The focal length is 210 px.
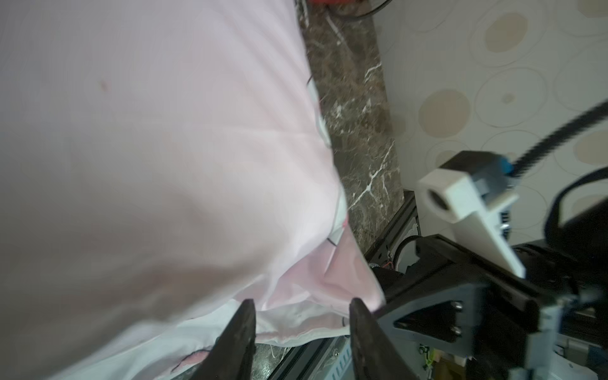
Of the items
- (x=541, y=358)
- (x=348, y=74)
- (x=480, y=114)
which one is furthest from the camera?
(x=480, y=114)

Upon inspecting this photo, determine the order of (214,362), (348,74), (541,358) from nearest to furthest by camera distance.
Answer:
(214,362) → (541,358) → (348,74)

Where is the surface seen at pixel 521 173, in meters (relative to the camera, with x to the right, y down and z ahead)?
(0.155, -0.010, 0.150)

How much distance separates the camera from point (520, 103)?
417mm

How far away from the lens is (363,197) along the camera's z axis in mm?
423

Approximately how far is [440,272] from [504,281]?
4.0 cm

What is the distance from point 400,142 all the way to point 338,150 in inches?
12.14

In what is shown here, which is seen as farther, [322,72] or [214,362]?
[322,72]

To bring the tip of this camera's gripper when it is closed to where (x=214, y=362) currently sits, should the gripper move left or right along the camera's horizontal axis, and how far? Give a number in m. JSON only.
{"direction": "left", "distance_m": 0.026}

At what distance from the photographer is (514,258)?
153mm

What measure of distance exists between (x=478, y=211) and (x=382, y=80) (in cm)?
43.7

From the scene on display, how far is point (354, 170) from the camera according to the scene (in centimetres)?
40.4

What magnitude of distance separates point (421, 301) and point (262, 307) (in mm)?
123

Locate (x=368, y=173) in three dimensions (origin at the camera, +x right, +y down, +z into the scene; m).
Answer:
(0.138, -0.030, 0.440)

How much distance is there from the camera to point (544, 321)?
132 millimetres

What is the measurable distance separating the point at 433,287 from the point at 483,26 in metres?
0.51

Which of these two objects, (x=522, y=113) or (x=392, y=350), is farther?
(x=522, y=113)

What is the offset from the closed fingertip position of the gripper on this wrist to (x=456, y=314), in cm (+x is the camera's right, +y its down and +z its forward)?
(11.7, 3.9, 6.6)

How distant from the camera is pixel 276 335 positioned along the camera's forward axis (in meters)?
0.19

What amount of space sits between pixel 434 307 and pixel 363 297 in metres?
0.07

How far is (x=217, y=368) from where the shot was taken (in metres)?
0.06

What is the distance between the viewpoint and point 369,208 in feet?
1.44

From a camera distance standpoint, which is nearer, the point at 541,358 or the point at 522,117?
the point at 541,358

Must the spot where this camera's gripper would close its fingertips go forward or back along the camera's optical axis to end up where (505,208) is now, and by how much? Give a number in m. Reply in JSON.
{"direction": "forward", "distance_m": 0.056}

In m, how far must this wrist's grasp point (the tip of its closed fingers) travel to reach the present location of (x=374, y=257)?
0.38

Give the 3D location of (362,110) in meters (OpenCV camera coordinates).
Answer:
(0.121, -0.148, 0.429)

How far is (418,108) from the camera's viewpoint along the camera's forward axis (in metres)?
0.53
